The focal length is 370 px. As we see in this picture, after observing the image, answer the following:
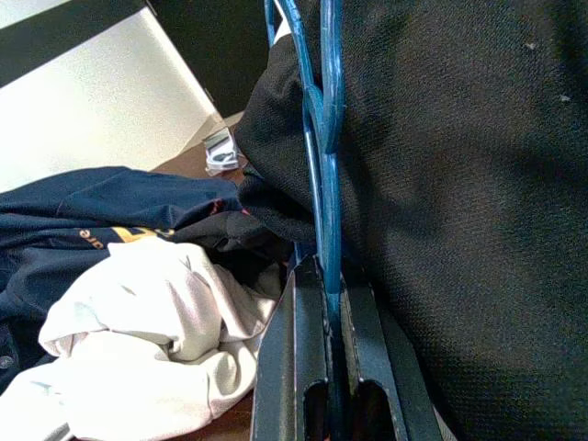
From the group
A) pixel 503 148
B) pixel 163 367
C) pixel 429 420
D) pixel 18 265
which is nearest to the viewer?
pixel 429 420

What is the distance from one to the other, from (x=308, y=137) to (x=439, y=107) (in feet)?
0.115

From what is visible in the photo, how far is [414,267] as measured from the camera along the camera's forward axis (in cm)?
9.2

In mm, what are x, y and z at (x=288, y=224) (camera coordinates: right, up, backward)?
(-2, -3, -119)

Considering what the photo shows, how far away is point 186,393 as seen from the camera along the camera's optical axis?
0.676ft

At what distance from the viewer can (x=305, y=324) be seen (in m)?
0.075

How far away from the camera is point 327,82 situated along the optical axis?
0.248 feet

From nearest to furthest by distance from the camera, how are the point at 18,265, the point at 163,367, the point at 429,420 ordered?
the point at 429,420
the point at 163,367
the point at 18,265

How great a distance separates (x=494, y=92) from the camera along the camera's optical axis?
0.092 metres

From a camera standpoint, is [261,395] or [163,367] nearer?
[261,395]

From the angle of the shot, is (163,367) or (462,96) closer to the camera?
(462,96)

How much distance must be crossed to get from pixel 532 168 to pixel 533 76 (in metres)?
0.022

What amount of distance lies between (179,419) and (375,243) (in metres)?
0.169

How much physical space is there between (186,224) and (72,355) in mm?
155

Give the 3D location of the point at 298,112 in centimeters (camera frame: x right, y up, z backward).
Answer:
(0.2, 2.9, -10.6)

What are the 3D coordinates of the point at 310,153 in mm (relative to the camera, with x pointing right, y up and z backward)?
(4, 15, -93)

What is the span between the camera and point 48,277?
311mm

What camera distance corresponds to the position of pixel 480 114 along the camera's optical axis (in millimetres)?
92

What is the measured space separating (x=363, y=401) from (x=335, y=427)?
11 millimetres

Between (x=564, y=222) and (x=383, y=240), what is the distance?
0.041m

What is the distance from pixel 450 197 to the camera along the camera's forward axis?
0.306 feet

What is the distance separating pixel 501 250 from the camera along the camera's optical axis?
8.5 centimetres

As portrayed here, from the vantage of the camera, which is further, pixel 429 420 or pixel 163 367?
pixel 163 367
